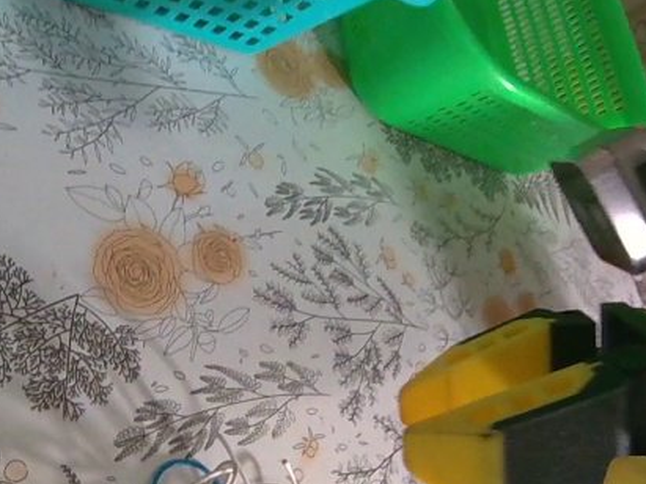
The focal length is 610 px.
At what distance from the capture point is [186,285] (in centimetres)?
26.5

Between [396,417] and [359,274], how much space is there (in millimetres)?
79

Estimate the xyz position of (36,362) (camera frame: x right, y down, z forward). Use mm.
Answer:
(-103, 43, 212)

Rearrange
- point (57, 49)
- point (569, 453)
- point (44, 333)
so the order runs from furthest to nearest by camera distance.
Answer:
point (57, 49) → point (44, 333) → point (569, 453)

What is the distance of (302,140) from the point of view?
13.93 inches

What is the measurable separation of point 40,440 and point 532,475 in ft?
0.523

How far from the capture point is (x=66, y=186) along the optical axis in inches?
9.67

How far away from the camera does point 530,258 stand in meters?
0.477

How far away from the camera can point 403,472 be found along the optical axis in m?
0.309

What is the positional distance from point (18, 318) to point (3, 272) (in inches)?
0.70

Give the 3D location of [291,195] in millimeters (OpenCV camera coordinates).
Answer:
(-17, -25, 331)

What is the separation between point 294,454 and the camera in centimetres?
26.9

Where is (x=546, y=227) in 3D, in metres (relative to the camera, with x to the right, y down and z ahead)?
(0.182, -0.012, 0.514)

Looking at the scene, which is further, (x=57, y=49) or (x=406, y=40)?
(x=406, y=40)

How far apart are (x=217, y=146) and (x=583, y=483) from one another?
8.61 inches

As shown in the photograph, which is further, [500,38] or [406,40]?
[500,38]

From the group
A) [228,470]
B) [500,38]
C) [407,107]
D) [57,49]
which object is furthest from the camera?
[500,38]

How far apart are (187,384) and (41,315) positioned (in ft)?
0.212

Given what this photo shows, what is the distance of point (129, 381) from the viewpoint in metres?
0.232

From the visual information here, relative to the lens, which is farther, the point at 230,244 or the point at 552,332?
the point at 230,244

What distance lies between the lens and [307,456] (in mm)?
273

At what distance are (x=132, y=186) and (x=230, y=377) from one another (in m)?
0.094

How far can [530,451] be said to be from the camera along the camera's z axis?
0.559 feet
